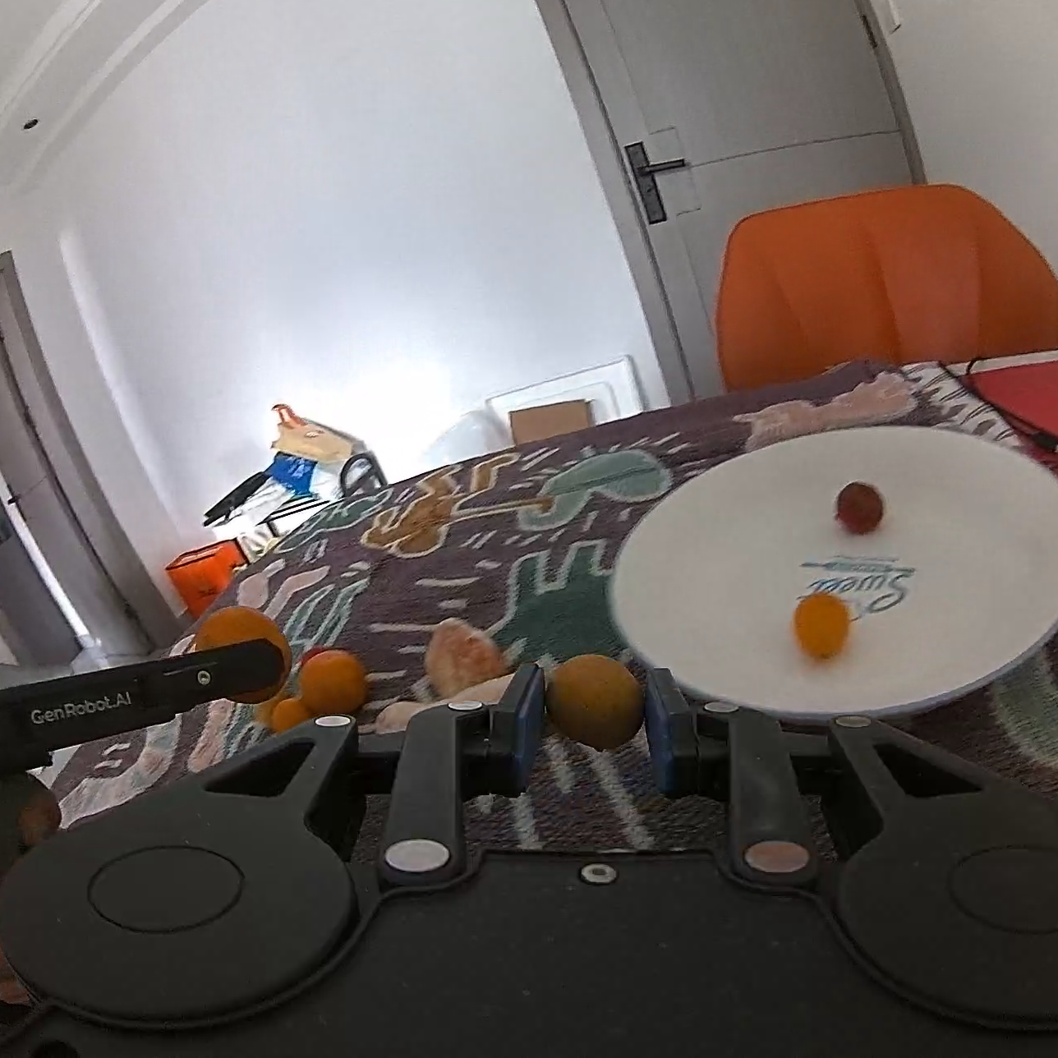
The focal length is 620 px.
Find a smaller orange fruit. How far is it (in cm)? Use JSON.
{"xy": [595, 701], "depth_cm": 11.9}
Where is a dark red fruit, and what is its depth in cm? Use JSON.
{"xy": [859, 507], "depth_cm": 28.0}
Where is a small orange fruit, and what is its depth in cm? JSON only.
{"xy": [822, 625], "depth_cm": 22.0}
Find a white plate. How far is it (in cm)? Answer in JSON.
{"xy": [985, 533], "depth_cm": 23.5}
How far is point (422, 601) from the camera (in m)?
0.376
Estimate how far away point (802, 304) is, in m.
0.691
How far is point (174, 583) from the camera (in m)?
2.256
